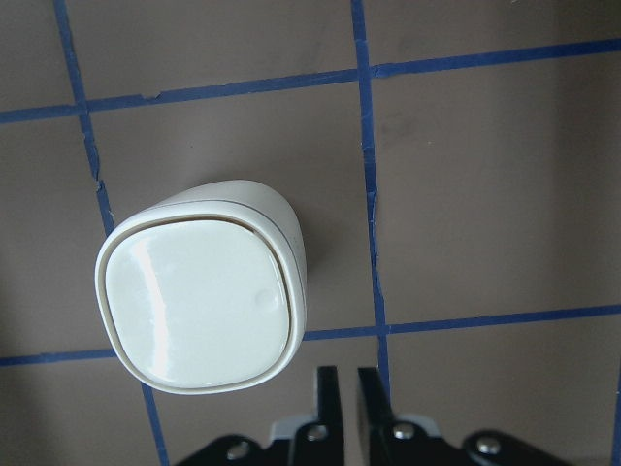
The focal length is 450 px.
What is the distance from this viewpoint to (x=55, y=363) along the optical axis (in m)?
0.455

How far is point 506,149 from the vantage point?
0.389m

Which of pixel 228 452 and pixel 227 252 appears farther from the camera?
pixel 227 252

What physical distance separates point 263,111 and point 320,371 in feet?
0.919

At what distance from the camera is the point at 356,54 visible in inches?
14.58

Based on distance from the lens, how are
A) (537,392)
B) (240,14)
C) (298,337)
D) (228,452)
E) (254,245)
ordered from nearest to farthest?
1. (228,452)
2. (254,245)
3. (298,337)
4. (240,14)
5. (537,392)

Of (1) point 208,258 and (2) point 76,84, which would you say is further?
(2) point 76,84

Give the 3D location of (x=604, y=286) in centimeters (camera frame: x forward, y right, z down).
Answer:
(42.2, 27.2, 5.4)

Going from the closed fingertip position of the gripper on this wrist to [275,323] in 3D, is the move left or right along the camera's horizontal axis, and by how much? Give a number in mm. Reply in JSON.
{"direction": "left", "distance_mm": 37}

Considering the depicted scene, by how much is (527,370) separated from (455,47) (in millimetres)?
317

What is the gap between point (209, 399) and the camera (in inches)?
18.27

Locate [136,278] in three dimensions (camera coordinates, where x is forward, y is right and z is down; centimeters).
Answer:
(27.8, -11.2, 3.0)

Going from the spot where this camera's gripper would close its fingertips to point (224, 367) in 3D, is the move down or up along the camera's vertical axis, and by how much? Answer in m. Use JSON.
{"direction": "down", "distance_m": 0.031}

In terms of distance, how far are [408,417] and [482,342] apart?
11.2cm

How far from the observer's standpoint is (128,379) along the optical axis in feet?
1.505

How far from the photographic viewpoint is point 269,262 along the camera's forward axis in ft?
0.908

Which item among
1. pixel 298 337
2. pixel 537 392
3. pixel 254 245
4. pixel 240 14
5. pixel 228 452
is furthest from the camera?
pixel 537 392

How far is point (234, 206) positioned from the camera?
0.886 feet

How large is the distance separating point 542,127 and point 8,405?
0.595 m

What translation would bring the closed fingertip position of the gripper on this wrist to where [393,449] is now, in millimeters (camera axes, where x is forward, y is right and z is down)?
(-54, 7, -8)

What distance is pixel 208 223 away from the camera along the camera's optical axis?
0.268 m

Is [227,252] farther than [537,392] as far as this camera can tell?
No

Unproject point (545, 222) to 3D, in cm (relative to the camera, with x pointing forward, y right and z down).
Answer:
(40.6, 20.8, -0.7)

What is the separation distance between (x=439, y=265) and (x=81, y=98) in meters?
0.348

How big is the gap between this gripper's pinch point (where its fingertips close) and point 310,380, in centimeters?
31.0

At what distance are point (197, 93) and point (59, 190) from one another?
15.5 cm

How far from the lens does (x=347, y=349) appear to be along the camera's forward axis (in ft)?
1.459
